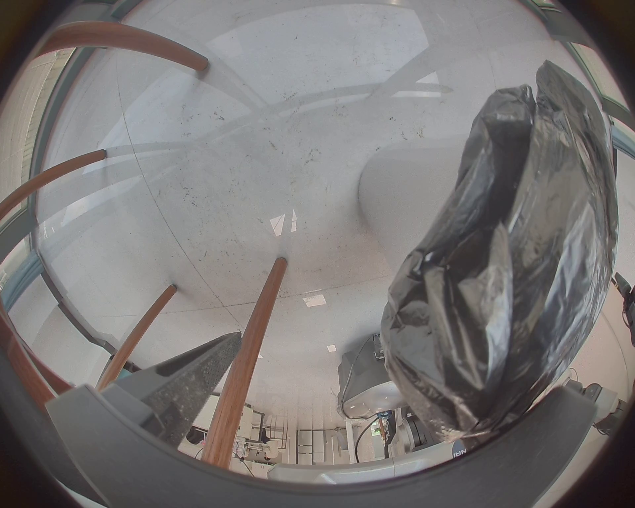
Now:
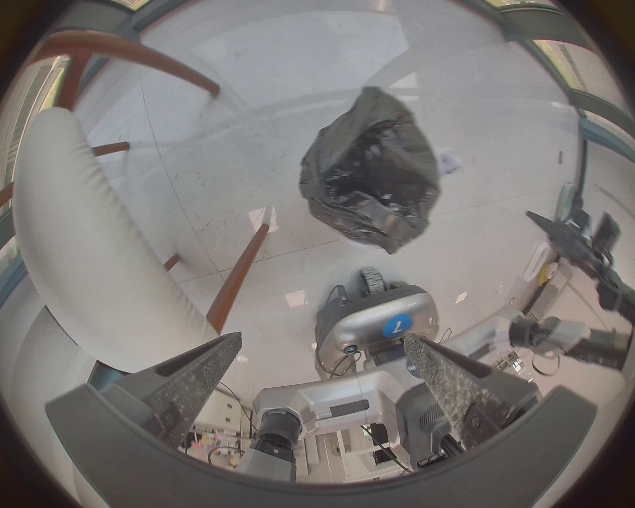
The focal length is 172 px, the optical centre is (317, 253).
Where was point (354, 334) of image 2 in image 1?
[388, 400]
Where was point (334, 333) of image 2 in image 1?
[365, 396]
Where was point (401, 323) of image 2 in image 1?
hidden
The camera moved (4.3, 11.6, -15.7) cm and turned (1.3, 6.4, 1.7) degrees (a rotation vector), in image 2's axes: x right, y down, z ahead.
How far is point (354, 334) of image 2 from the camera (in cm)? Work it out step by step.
Same point in image 1: (388, 400)
Lens distortion: too large to triangulate
Depth ≈ 47.8 cm
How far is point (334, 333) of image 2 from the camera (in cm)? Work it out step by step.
Same point in image 1: (365, 396)
Lens distortion: too large to triangulate
Depth ≈ 50.0 cm
